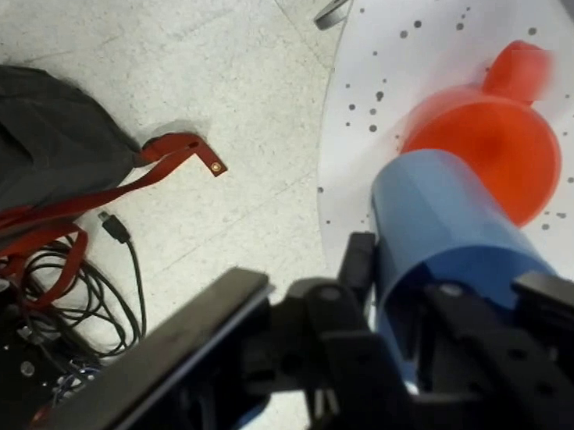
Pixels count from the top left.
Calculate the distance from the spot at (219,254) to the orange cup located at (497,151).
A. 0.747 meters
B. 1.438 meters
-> A.
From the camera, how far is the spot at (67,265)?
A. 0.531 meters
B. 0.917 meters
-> B.
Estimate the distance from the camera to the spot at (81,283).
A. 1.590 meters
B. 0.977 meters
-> B.
